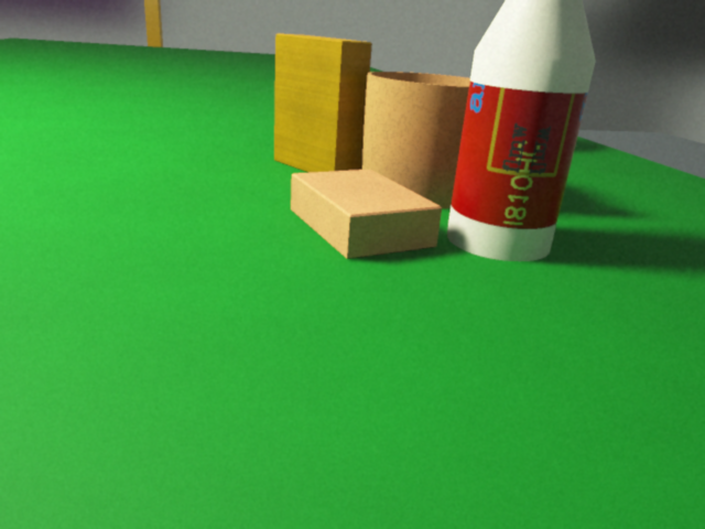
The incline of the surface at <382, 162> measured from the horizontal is 88°.
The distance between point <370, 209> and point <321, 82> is 0.13 m.
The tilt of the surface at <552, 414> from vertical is 90°.
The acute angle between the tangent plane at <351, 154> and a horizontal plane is 90°.
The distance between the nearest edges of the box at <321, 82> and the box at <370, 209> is 0.04 m.
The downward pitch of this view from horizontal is 24°.
